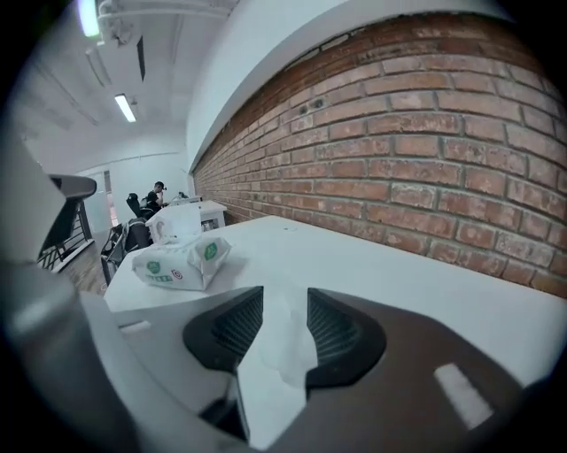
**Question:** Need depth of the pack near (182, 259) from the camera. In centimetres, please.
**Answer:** 16.4 centimetres

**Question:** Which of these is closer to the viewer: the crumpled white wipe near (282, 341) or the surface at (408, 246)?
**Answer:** The crumpled white wipe near (282, 341)

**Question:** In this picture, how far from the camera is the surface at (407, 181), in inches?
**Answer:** 9.2 inches

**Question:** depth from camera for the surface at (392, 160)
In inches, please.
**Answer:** 9.7 inches

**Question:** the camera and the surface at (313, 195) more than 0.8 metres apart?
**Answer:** Nope

